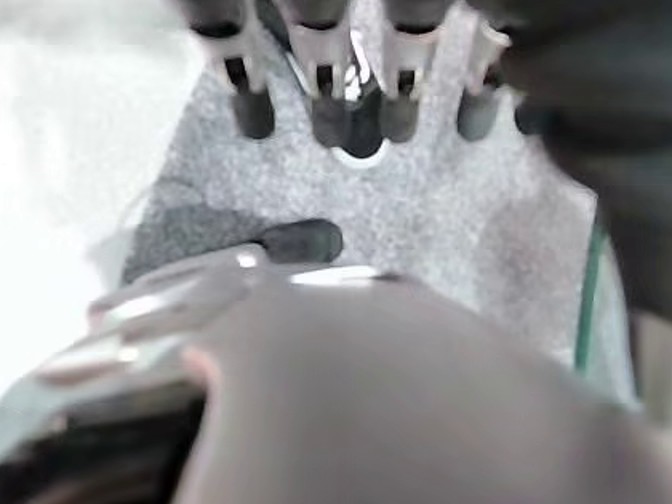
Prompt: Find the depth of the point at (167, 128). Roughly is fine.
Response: roughly 0.63 m

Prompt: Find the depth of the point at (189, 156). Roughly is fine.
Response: roughly 0.63 m

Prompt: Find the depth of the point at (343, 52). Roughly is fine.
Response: roughly 0.13 m

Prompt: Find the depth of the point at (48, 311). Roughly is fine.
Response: roughly 0.62 m

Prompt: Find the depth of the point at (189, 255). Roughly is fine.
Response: roughly 0.63 m

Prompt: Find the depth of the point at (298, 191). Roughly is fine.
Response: roughly 0.64 m

